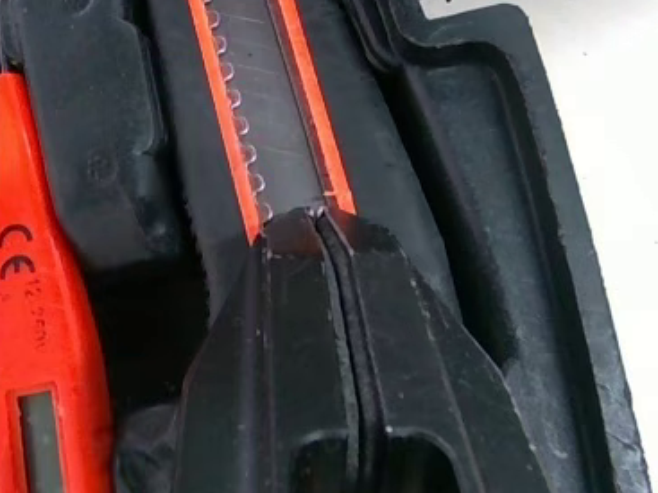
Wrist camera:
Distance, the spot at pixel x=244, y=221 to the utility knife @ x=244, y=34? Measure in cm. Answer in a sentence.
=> The 3D distance between the spot at pixel x=244, y=221 and the utility knife @ x=244, y=34 comes to 2.9 cm.
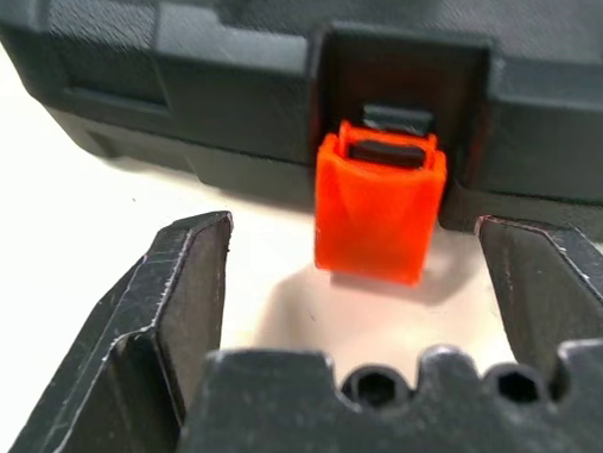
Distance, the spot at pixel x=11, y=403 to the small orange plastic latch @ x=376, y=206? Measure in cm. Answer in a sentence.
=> The 3D distance between the spot at pixel x=11, y=403 and the small orange plastic latch @ x=376, y=206 comes to 9.9 cm.
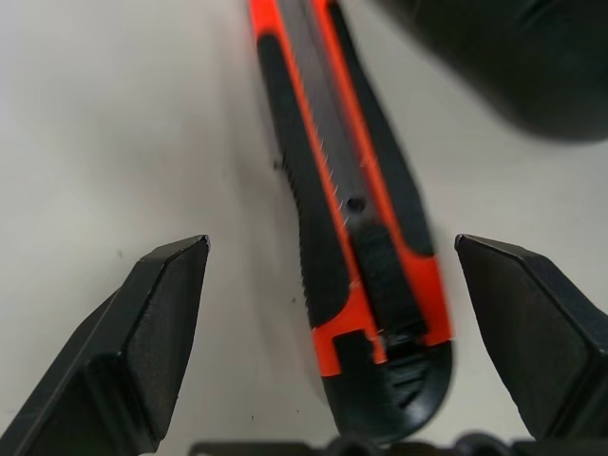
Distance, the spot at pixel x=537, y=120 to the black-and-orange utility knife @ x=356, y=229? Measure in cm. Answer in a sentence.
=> The 3D distance between the spot at pixel x=537, y=120 and the black-and-orange utility knife @ x=356, y=229 comes to 7.5 cm.
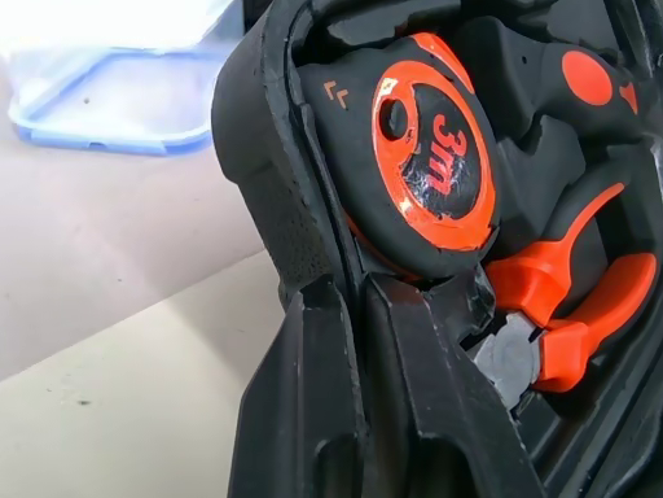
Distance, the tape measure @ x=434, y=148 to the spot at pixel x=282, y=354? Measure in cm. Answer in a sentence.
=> The 3D distance between the tape measure @ x=434, y=148 and the spot at pixel x=282, y=354 comes to 6.6 cm.
